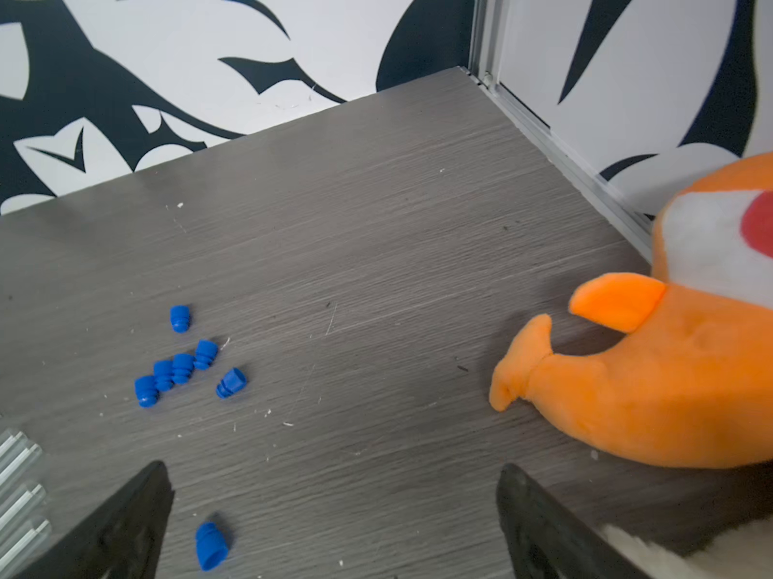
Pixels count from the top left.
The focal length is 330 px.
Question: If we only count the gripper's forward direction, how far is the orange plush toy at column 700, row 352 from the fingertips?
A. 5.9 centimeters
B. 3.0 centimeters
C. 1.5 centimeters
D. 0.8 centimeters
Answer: A

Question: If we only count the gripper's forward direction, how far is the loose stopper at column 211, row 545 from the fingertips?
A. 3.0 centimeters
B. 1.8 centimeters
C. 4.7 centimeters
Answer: C

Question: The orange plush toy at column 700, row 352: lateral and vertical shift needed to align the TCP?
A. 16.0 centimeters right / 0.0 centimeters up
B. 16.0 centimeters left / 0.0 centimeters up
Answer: A

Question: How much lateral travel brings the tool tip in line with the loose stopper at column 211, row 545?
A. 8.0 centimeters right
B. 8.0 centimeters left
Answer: B

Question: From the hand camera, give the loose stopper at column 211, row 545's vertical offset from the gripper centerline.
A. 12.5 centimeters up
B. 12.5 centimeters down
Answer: B

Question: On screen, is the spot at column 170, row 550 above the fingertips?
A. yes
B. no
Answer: B

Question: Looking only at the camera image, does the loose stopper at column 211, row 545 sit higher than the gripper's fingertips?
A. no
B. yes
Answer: A

